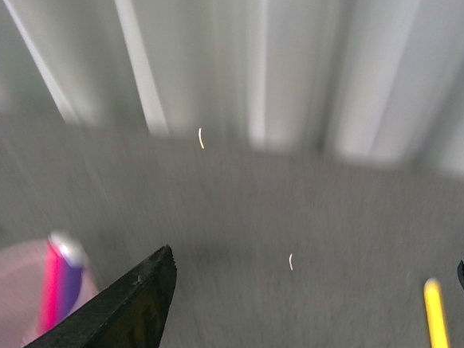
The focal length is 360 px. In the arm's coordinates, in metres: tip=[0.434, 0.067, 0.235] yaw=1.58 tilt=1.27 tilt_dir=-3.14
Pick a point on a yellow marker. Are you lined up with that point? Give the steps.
Yellow marker: pixel (431, 287)
Where the gripper would land if it went straight down: below the picture
Offset right in the picture ≈ 0.172 m
Offset up in the picture ≈ 0.138 m
Picture right, in the arm's axes = (cos(yaw), sin(yaw)) = (cos(1.58), sin(1.58)) = (-0.009, 1.000)
Picture up, in the arm's axes = (-sin(yaw), cos(yaw)) = (-1.000, -0.009)
Move = offset right * picture right + offset up * picture up = 0.172 * (-0.009, 1.000) + 0.138 * (-1.000, -0.009) = (-0.140, 0.171) m
New position = tip + move = (0.434, 0.067) + (-0.140, 0.171) = (0.294, 0.238) m
Length of the move = sqrt((-0.140)^2 + 0.171^2) = 0.221 m
Lined up (within 0.02 m)? 0.221 >= 0.02, so no
